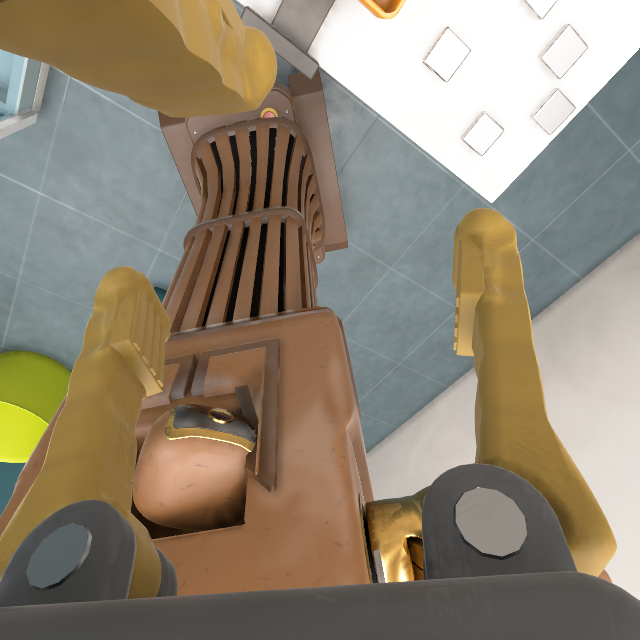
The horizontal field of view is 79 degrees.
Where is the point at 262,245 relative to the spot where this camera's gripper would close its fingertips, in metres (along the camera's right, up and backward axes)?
(-0.101, 0.123, -0.590)

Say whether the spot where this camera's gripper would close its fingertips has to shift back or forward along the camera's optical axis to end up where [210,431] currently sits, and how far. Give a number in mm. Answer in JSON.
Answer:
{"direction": "forward", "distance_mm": 186}

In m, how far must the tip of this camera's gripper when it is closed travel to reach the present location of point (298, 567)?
0.22

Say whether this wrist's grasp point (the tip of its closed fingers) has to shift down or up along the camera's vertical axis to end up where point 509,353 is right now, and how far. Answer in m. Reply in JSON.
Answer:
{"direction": "down", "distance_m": 0.023}

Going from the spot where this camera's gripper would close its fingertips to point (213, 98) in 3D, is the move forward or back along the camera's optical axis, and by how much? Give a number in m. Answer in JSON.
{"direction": "back", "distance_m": 0.062}

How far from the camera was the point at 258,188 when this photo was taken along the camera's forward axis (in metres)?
0.89

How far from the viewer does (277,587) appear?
25.1 centimetres

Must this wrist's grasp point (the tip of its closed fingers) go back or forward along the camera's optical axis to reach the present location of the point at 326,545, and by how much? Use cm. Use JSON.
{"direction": "forward", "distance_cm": 13.0}

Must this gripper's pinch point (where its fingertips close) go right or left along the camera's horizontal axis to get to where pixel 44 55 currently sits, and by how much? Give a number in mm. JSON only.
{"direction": "left", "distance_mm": 24}

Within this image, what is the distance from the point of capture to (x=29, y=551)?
0.200ft

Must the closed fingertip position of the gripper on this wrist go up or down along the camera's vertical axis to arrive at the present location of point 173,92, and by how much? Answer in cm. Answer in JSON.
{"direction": "up", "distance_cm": 2.2}

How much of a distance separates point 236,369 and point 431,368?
169.8cm

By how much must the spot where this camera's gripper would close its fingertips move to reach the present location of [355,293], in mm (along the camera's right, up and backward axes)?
(156, 96, -1505)

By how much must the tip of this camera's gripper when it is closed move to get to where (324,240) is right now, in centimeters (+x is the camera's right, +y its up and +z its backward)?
(2.2, 25.5, -119.0)

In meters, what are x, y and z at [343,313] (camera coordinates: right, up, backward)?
(0.103, 0.028, -1.702)

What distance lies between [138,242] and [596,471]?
1.81 metres

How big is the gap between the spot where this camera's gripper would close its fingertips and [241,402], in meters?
0.27

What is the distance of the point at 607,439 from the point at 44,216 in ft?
6.88

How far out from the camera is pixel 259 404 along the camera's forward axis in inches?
14.33

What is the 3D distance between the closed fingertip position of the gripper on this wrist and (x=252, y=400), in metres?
0.26
